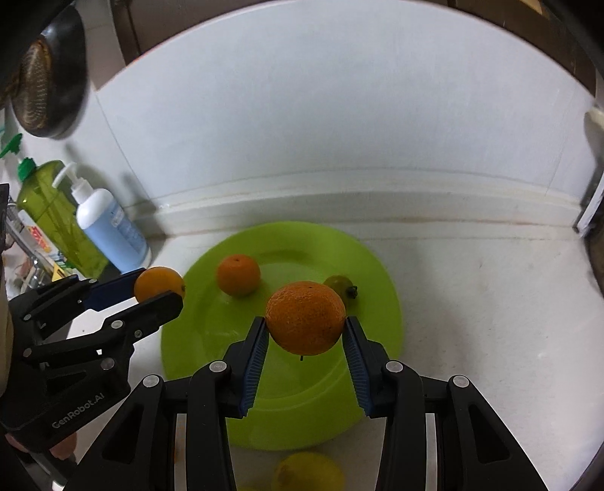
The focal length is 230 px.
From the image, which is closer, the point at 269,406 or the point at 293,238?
the point at 269,406

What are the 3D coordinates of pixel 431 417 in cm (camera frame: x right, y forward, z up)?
(10.0, 13.3, -12.5)

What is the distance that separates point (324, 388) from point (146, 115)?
323 mm

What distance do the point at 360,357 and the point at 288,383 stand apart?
0.353 feet

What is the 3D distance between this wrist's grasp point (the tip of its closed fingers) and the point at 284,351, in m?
0.07

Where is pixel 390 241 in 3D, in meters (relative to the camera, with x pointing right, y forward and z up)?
(0.095, 0.247, 0.020)

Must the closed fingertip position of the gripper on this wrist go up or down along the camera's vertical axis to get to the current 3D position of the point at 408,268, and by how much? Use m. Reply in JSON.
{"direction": "up", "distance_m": 0.028}

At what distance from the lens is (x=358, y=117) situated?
186mm

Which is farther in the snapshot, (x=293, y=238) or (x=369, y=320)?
(x=293, y=238)

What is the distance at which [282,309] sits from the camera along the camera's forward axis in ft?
0.36

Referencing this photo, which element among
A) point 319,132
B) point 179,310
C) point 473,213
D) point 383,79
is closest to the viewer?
point 179,310

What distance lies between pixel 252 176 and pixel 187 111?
109 millimetres

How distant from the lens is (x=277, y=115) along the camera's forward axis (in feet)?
0.63

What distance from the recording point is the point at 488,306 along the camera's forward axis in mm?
178

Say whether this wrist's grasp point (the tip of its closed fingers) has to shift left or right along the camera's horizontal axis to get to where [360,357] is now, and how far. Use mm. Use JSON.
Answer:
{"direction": "right", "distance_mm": 21}

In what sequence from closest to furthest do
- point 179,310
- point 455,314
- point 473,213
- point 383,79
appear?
point 179,310, point 383,79, point 455,314, point 473,213

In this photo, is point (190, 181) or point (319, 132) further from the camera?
point (190, 181)

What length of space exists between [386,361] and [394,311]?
0.10 meters

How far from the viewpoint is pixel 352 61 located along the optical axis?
0.466 ft

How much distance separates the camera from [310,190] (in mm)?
248

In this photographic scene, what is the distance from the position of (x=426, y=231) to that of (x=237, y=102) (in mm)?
248

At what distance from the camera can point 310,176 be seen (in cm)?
24.5

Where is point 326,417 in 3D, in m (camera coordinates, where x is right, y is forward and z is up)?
(0.015, 0.137, -0.111)

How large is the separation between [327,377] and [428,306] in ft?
0.37

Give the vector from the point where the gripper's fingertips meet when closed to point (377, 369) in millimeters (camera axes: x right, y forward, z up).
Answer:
(25, -53, -4)

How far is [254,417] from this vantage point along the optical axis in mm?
145

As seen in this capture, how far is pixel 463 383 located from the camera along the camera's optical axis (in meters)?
0.06
